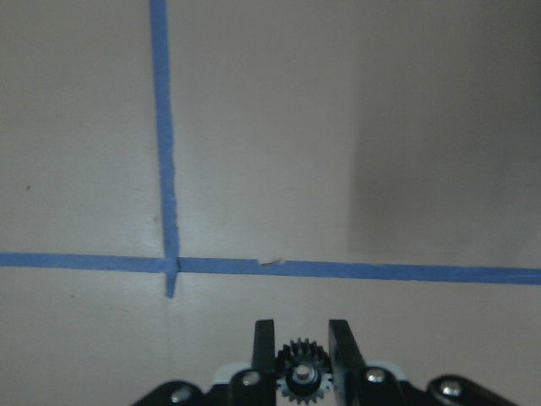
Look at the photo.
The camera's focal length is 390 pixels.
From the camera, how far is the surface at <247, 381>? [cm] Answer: Approximately 11.1 cm.
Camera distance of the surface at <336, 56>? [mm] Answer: Approximately 194 mm.
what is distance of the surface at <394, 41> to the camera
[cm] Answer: Approximately 19.0 cm.
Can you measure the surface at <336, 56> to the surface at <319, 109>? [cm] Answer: Approximately 2.7 cm.
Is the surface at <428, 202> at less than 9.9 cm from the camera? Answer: No.
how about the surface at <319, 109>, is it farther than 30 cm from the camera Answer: No.
